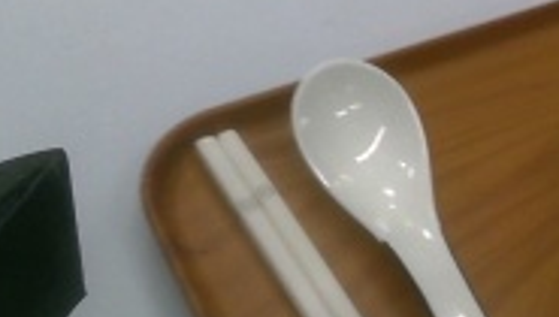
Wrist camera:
viewer distance to the spoon near (418, 233) (cm) = 19.0
the spot at pixel (330, 107) depth (cm) = 21.7
distance to the spot at pixel (542, 107) minus distance to the spot at pixel (500, 309) (cm) = 5.9
true distance the spot at pixel (330, 107) to the spoon near (418, 233) (cm) = 5.3
the spot at pixel (355, 67) or the spot at pixel (71, 285) farther away = spot at pixel (355, 67)
the spot at pixel (101, 294) range from camera (cm) = 18.8
